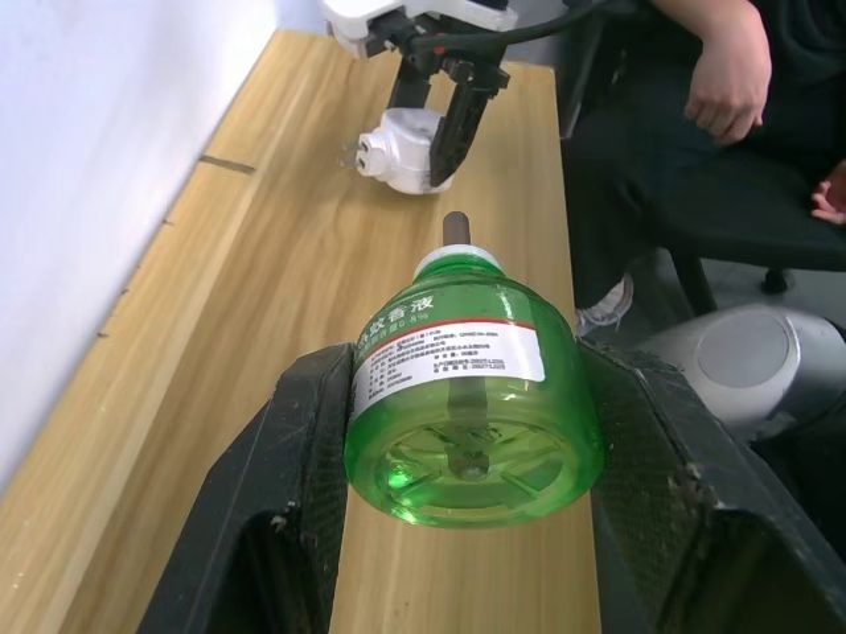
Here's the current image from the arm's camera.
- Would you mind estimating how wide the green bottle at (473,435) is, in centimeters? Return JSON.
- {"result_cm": 4.5}
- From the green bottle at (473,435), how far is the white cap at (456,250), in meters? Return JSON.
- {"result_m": 0.046}
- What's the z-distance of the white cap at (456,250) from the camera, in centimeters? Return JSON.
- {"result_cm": 11.0}
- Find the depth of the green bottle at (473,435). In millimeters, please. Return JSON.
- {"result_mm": 77}
